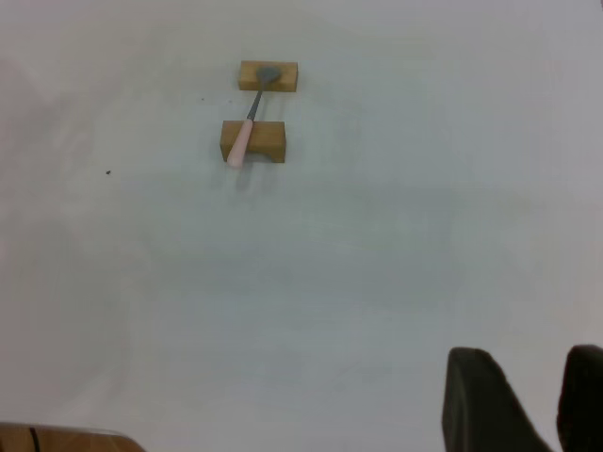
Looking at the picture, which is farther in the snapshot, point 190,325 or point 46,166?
point 46,166

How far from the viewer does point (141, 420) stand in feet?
1.500

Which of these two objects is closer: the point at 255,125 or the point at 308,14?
the point at 255,125

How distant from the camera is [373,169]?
571mm

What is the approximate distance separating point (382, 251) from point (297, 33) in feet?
0.954

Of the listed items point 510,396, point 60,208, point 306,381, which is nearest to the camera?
point 510,396

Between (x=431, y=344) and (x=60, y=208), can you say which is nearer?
(x=431, y=344)

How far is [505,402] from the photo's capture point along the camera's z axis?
0.100m

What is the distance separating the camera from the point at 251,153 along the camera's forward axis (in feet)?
1.869

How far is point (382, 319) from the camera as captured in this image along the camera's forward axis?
0.497 m

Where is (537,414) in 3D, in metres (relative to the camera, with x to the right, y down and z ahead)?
(0.191, 0.146, 0.459)

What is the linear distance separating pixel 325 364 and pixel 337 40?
1.231ft

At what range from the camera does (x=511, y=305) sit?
0.503 metres

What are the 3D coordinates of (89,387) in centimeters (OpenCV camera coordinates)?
(-16.8, 12.8, 47.0)

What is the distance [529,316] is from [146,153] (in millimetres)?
392

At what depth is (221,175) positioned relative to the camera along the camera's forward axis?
1.866 ft

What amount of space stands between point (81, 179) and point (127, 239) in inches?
3.39

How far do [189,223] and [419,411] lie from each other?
26.4 centimetres

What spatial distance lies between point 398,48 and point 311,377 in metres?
0.385

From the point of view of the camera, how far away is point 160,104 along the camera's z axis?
24.05 inches

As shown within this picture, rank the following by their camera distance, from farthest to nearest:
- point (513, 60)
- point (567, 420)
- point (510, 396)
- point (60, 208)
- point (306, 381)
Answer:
point (513, 60) > point (60, 208) > point (306, 381) > point (567, 420) > point (510, 396)

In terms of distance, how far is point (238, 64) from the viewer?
0.639 metres

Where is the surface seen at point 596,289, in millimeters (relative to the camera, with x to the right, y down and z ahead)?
(265, 52, 510)
